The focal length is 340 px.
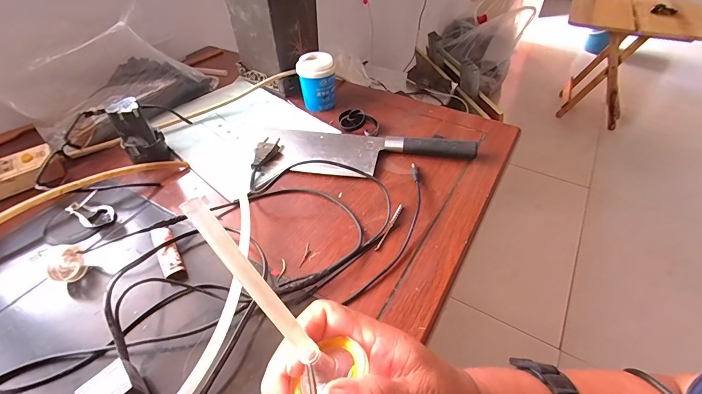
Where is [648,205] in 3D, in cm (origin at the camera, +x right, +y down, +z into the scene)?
(111.1, 3.0, 128.9)

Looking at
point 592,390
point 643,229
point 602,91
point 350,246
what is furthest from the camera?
point 602,91

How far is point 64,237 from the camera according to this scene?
378 mm

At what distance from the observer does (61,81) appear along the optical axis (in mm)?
526

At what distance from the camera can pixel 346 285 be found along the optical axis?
0.331 metres

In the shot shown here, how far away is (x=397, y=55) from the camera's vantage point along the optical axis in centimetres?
141.5

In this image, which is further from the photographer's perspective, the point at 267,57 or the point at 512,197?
the point at 512,197

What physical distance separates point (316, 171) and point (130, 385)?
0.937 ft

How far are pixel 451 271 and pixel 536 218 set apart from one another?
4.412ft

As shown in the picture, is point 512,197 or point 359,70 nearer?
point 359,70

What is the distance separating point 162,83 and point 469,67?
0.913 meters

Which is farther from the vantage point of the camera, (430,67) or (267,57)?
(430,67)

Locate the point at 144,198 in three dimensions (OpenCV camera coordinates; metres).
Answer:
(-0.255, 0.002, 0.425)

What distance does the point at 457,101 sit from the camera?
1.127 meters

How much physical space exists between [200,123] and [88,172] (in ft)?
0.540

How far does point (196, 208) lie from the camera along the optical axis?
0.162 metres

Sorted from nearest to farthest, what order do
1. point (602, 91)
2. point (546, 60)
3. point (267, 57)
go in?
point (267, 57)
point (602, 91)
point (546, 60)

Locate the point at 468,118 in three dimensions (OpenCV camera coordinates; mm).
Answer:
(179, -120, 523)

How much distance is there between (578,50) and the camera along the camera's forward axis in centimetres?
222.2

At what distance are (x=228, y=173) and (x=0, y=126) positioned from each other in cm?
37.0

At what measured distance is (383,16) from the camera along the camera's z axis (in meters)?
1.320

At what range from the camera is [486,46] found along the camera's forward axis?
182.0 centimetres

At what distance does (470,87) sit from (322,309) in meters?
1.098
